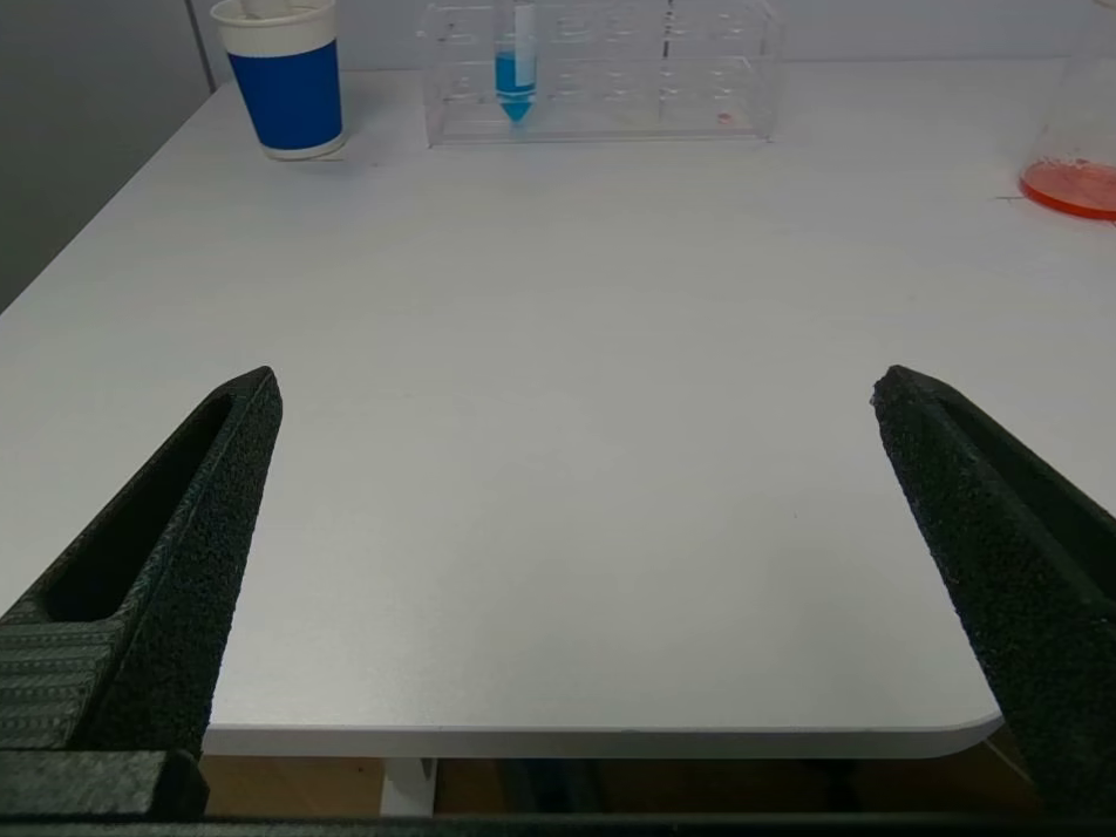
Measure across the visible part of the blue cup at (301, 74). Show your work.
Real size ≈ 6.7 cm
Edge pixels: (235, 78), (339, 72)
Size in the image = √((339 - 235)² + (78 - 72)²) = 104 px
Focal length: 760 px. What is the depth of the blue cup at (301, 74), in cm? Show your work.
Distance from the camera = focal length × real size / size in the image = 760 × 6.7 / 104 = 49.0 cm
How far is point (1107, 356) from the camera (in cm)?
32.6
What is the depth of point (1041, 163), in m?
0.428
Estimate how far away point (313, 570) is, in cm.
25.7
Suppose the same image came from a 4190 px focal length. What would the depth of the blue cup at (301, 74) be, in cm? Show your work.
Distance from the camera = focal length × real size / size in the image = 4190 × 6.7 / 104 = 269.9 cm
